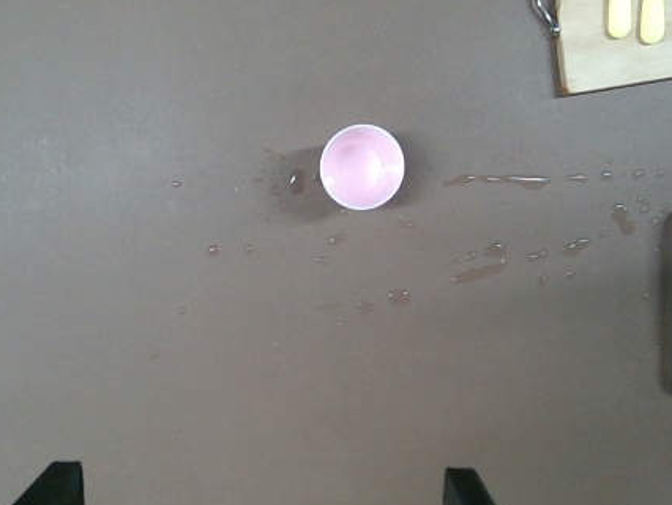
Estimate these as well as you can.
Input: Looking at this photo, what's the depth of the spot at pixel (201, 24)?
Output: 61.8 cm
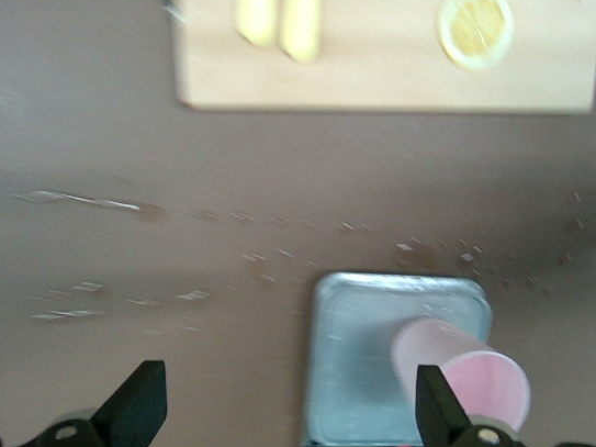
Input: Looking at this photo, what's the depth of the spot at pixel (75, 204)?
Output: 34.2 cm
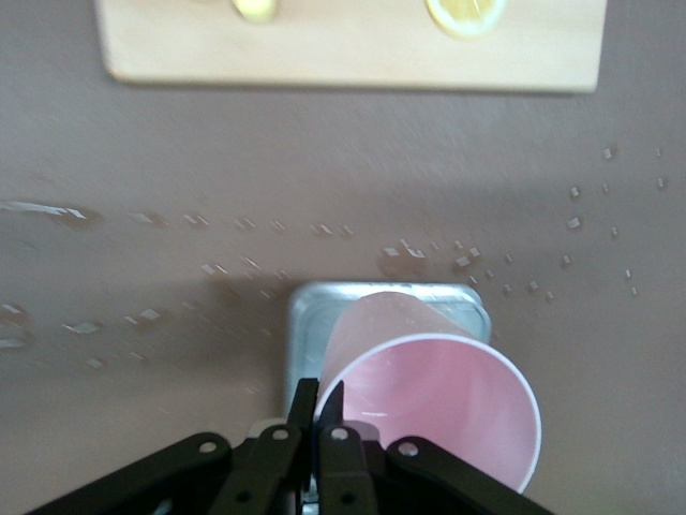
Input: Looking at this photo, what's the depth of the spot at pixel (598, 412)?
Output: 39.5 cm
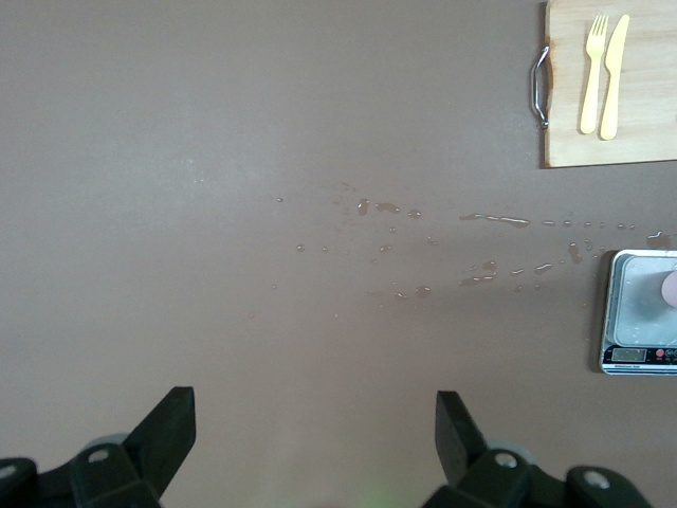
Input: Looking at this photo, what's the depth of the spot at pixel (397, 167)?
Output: 62.2 cm
